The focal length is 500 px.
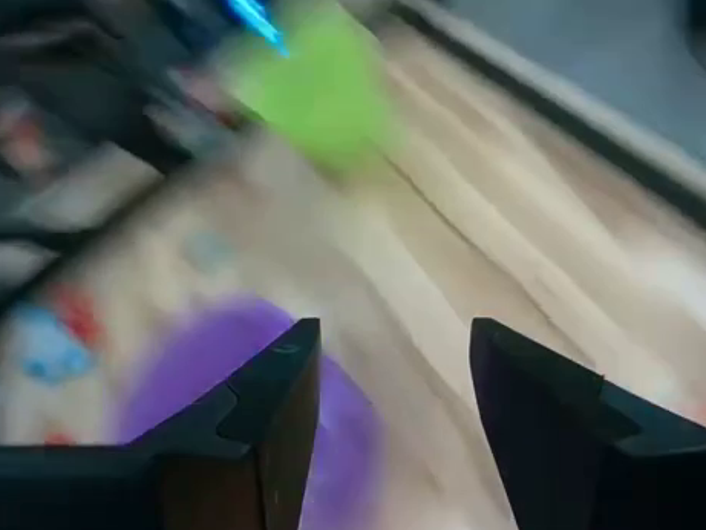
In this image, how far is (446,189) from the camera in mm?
507

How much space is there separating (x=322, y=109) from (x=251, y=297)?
216 millimetres

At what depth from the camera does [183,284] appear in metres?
0.614

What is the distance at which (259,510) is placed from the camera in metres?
0.058

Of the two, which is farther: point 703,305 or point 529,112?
point 529,112

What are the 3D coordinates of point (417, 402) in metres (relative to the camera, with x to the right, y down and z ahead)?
(0.053, 0.113, 0.411)

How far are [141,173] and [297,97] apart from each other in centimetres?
33.2

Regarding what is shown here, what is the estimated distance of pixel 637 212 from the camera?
406 millimetres

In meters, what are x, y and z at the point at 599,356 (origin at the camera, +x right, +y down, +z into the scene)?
(0.183, 0.068, 0.366)

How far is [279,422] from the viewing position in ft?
0.214

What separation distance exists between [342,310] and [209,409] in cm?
42.6

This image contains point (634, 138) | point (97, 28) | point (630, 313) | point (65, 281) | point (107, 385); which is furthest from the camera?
point (65, 281)

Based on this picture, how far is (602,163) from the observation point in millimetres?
442

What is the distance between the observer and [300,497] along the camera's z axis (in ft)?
0.279

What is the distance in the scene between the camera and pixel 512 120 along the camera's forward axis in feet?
1.686

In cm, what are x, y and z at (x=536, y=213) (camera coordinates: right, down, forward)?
(16.7, -4.7, 44.7)

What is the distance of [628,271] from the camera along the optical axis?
386 millimetres

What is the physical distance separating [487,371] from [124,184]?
31.73 inches

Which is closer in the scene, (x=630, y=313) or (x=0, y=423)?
(x=630, y=313)

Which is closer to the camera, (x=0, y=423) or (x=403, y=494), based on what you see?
(x=403, y=494)

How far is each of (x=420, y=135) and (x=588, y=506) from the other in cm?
53.0

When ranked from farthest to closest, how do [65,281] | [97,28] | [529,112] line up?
1. [65,281]
2. [529,112]
3. [97,28]

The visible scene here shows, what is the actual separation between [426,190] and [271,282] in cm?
19.5
